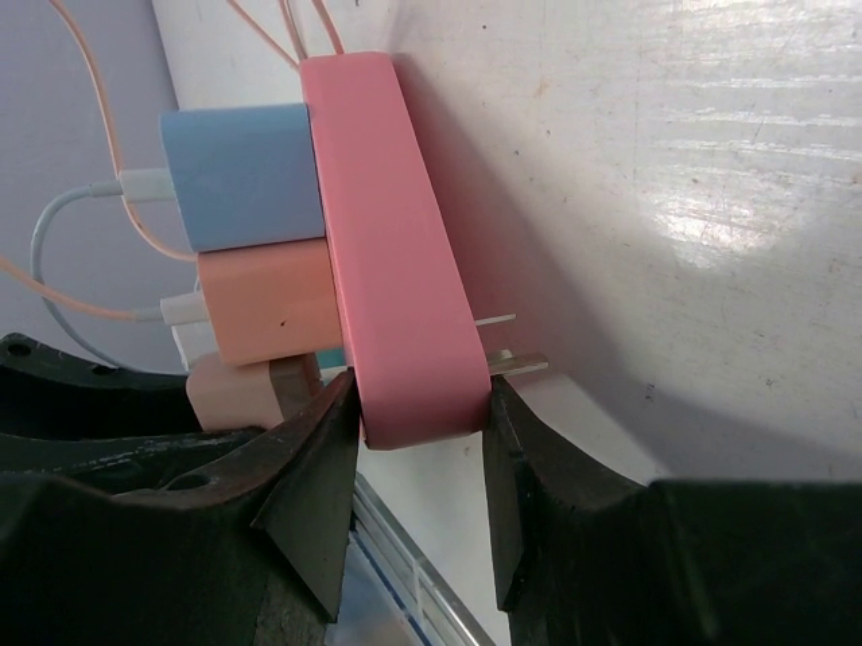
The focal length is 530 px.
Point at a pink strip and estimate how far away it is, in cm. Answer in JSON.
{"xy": [411, 337], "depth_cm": 12.7}
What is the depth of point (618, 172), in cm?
11.8
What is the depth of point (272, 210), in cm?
16.6
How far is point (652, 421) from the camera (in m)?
0.130
